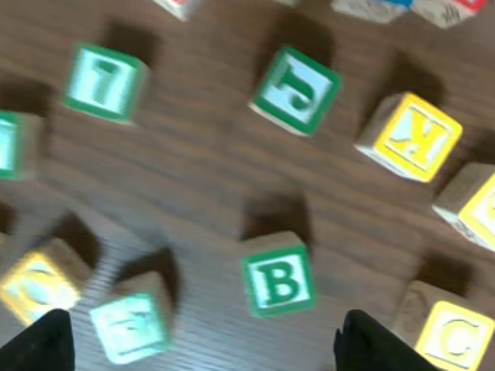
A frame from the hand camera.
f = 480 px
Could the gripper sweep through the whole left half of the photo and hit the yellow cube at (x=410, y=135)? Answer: no
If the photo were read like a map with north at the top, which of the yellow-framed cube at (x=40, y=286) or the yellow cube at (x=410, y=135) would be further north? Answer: the yellow cube
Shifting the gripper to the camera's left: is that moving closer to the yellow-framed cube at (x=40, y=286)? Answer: yes
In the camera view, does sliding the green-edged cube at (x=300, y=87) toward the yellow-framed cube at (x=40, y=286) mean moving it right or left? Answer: left
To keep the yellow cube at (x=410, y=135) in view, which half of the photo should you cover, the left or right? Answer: left
